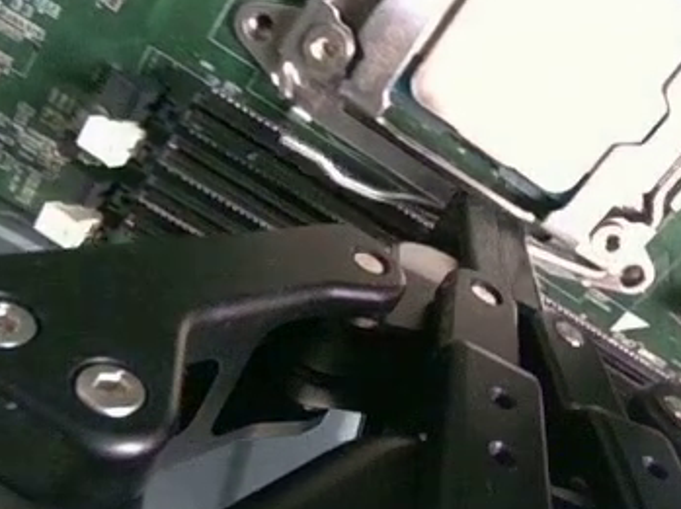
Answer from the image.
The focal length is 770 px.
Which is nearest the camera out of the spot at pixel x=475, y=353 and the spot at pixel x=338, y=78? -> spot at pixel x=475, y=353
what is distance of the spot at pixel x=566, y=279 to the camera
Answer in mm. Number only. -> 171
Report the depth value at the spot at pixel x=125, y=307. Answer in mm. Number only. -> 83
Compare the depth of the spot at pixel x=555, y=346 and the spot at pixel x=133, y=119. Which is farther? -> spot at pixel x=133, y=119
